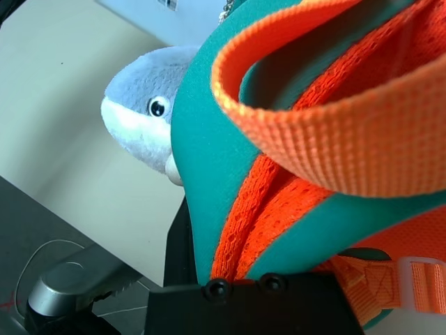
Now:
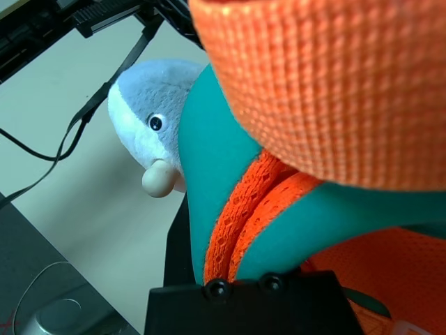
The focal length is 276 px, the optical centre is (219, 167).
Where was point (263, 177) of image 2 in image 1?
moved
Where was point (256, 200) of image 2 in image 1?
moved
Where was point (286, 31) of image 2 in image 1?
moved
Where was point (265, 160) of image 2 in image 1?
moved
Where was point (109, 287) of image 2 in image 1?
[116, 244]
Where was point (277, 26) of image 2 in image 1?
moved
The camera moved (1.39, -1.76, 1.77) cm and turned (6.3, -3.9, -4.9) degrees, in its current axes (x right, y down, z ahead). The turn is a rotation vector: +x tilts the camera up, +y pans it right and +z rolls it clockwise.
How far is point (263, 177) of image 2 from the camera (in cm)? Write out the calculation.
Same point in image 1: it moved, so can't triangulate
Estimated depth ≈ 6.2 cm
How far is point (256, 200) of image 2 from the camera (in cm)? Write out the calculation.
Same point in image 1: it moved, so can't triangulate
Estimated depth ≈ 6.4 cm
